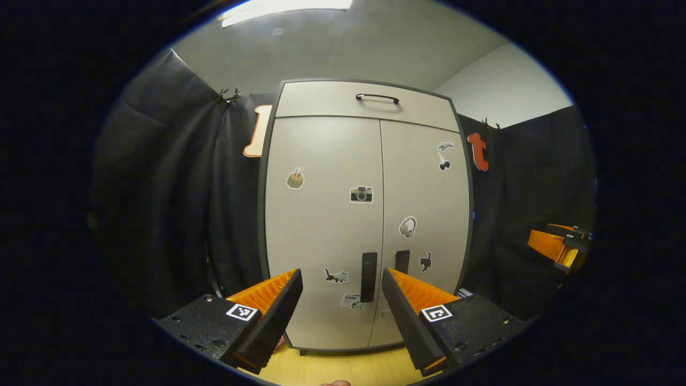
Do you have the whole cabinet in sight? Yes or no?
yes
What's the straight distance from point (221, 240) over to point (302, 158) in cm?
~60.5 cm
